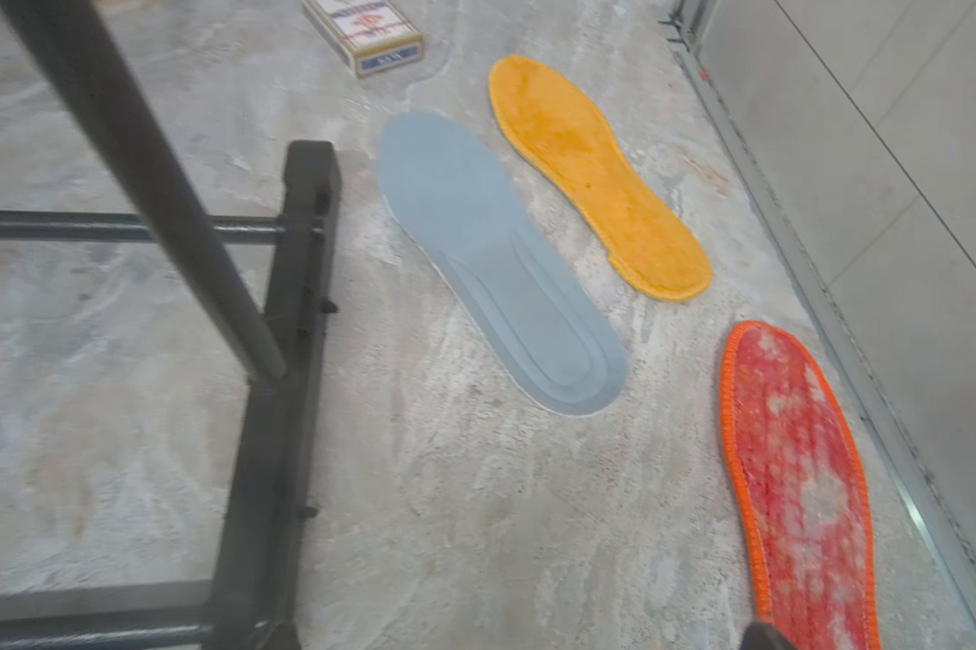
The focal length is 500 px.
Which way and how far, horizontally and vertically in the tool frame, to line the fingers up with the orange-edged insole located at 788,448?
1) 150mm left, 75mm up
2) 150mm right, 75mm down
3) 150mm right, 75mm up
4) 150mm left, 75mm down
2)
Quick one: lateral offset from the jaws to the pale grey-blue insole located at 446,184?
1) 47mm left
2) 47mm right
1)
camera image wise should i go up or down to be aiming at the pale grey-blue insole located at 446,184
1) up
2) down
1)
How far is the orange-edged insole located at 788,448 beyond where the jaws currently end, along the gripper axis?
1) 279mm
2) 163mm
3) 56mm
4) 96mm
2)
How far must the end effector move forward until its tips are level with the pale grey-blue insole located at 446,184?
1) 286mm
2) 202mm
1)
